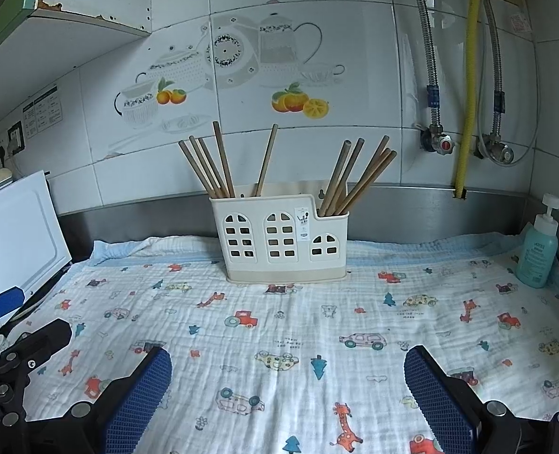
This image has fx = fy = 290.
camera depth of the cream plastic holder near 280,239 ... 417 millimeters
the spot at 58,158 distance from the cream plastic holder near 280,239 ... 625 millimeters
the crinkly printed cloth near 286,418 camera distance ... 230 millimeters
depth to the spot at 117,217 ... 600 millimeters
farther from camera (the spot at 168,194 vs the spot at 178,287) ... the spot at 168,194
